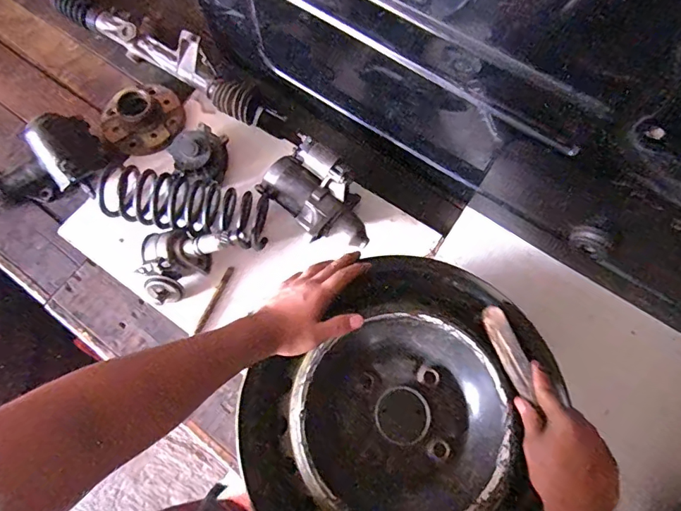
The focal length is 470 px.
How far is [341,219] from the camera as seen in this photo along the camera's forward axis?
733 millimetres

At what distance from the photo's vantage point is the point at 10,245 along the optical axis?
2.503 feet

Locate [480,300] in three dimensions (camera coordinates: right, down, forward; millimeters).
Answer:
(181, 57, 622)

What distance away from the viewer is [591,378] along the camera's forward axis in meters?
0.750

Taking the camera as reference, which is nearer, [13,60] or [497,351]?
[497,351]

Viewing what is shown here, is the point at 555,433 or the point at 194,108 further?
the point at 194,108

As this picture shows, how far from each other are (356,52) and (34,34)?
27.53 inches

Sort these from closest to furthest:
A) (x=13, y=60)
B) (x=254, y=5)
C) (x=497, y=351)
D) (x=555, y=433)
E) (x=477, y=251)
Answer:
(x=555, y=433) < (x=497, y=351) < (x=254, y=5) < (x=477, y=251) < (x=13, y=60)

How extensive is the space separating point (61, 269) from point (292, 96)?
0.478 meters

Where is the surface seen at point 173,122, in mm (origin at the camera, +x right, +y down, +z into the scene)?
(-297, -237, 823)

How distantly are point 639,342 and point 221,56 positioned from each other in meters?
0.819

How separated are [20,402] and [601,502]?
1.627 feet

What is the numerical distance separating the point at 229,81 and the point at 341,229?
34.1 cm

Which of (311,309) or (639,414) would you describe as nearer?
(311,309)

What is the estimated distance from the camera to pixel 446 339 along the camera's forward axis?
593 millimetres

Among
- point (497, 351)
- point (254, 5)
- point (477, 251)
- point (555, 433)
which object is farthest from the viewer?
point (477, 251)

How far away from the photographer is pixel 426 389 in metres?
0.600

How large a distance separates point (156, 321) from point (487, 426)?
503mm

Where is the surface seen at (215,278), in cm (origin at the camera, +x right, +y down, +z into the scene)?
(-19.8, 3.4, 74.7)

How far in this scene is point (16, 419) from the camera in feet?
1.089

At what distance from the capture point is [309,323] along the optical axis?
0.535 meters

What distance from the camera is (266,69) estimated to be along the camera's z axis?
775 mm

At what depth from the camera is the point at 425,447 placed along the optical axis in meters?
0.583
